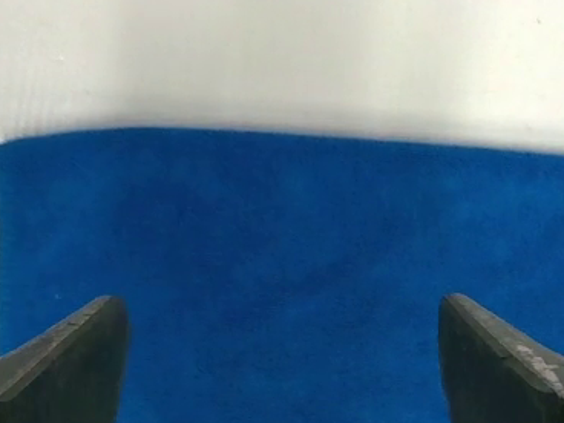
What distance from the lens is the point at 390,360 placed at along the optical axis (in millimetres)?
286

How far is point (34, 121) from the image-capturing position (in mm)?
249

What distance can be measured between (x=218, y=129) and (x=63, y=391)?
0.170 m

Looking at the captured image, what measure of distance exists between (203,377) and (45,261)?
0.255 feet

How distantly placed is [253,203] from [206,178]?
0.071 ft

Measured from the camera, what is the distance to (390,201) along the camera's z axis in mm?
280

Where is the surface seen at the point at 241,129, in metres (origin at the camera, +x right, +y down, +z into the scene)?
(-0.016, -0.033, 0.266)

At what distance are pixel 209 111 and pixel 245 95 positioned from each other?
0.052ft

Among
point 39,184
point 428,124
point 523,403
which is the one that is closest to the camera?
point 523,403

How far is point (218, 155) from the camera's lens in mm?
264

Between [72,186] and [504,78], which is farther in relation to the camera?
[504,78]

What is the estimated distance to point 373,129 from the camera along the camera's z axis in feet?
0.908

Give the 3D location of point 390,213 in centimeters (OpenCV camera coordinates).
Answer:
(4.6, 0.1, 28.0)

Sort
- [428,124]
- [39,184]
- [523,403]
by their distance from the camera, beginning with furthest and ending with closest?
1. [428,124]
2. [39,184]
3. [523,403]

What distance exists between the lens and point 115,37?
25.3 cm

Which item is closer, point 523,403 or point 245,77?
point 523,403

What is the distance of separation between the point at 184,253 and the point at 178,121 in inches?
2.05

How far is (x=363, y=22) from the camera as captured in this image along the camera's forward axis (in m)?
0.272

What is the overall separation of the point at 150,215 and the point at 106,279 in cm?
3.1

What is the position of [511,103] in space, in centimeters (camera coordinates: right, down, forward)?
(10.0, -4.7, 28.9)

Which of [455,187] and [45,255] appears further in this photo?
[455,187]

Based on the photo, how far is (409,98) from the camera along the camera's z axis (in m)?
0.279

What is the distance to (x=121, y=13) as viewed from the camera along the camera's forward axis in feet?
0.828
